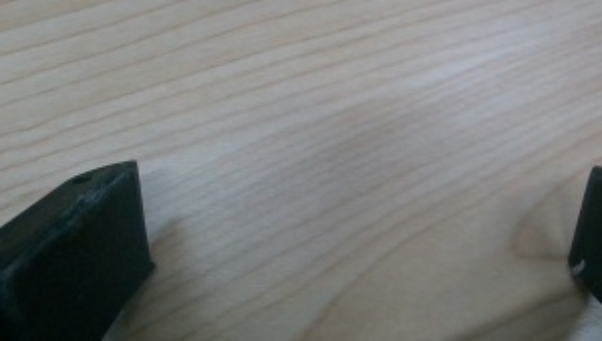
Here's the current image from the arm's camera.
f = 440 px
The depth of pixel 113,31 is 12.7 centimeters.
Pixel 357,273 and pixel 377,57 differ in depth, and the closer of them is pixel 357,273.
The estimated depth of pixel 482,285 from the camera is 9.6 centimeters.
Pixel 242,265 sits 10.0 centimeters from the camera.
